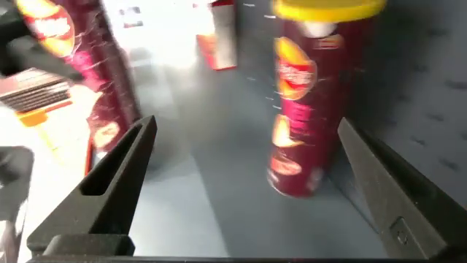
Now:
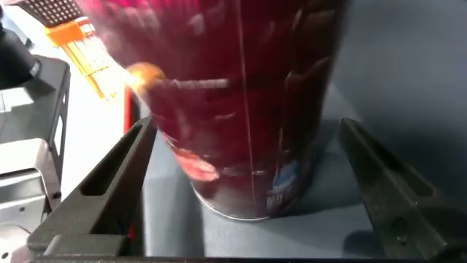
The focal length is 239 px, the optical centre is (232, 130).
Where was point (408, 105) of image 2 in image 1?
[253, 211]
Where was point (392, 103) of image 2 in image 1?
[245, 209]
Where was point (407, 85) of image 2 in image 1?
[255, 196]
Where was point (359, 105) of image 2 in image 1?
[227, 212]
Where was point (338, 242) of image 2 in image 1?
out of view
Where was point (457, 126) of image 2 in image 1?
[274, 224]
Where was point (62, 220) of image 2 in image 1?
on the gripper
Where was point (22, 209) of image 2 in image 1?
out of view
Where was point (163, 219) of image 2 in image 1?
out of view
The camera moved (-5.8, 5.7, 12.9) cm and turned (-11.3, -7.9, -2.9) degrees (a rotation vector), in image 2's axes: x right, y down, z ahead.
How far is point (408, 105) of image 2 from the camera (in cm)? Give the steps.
In image 1: (253, 211)
Lens distortion: small
Corrected for the turn = (253, 211) rotated by (11.3, 7.9, 2.9) degrees = (282, 164)
Disparity in x = 282 - 408 = -126 px
Pixels from centre = 282 - 232 = 50 px
Depth = (focal length × move right - pixels from centre × move ahead) / disparity = (239 × (-5.8) - 50 × 12.9) / (-126) = (-1386.2 - 645) / (-126) = -2031.2 / (-126) = 16.1 cm
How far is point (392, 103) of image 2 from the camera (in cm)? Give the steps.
In image 1: (245, 209)
Lens distortion: small
Corrected for the turn = (245, 209) rotated by (11.3, 7.9, 2.9) degrees = (275, 161)
Disparity in x = 275 - 392 = -117 px
Pixels from centre = 275 - 232 = 43 px
Depth = (focal length × move right - pixels from centre × move ahead) / disparity = (239 × (-5.8) - 43 × 12.9) / (-117) = (-1386.2 - 554.7) / (-117) = -1940.9 / (-117) = 16.6 cm
